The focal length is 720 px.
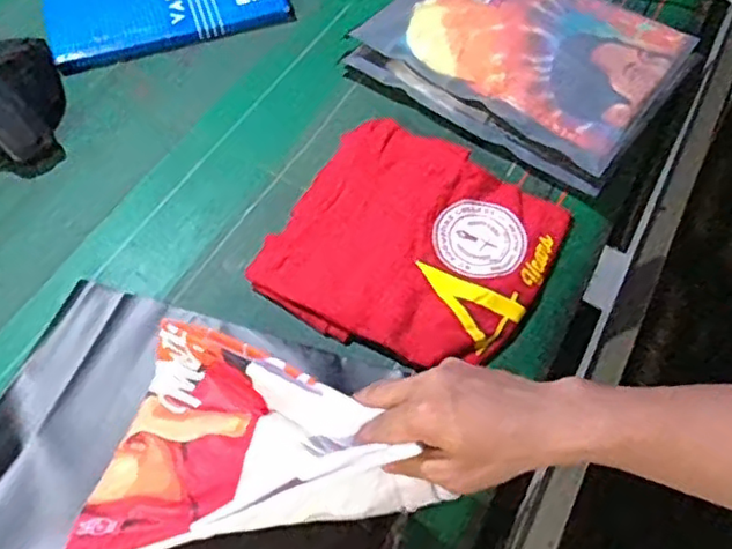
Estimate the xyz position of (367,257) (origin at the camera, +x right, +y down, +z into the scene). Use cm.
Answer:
(0.3, -2.1, 70.4)

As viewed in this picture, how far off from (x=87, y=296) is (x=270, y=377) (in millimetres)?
236

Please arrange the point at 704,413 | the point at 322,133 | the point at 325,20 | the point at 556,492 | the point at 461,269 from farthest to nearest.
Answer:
the point at 325,20 → the point at 322,133 → the point at 461,269 → the point at 556,492 → the point at 704,413

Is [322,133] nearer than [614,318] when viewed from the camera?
No

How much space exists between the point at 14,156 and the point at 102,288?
0.19 m

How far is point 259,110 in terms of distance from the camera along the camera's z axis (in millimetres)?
846

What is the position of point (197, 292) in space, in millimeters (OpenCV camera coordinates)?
(-160, 13, 717)

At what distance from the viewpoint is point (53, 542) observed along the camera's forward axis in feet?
2.01

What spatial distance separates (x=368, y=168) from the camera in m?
0.76

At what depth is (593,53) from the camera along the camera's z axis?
76.3 centimetres

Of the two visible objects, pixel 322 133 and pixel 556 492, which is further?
pixel 322 133

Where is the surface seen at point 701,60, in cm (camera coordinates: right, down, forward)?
(42.4, -27.0, 84.5)

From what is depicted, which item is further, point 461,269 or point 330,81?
point 330,81

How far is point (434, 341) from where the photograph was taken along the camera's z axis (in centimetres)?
66.0

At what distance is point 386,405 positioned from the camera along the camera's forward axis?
0.52 m

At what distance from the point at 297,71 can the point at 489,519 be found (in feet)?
1.80

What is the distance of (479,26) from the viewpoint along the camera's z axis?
0.79 metres

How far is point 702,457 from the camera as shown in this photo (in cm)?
46.3

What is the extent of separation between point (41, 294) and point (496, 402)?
45.9cm

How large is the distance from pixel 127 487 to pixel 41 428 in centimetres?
11.7

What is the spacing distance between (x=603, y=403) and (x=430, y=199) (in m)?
0.32

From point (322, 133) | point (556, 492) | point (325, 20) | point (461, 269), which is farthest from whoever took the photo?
point (325, 20)

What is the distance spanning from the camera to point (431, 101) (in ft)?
2.59
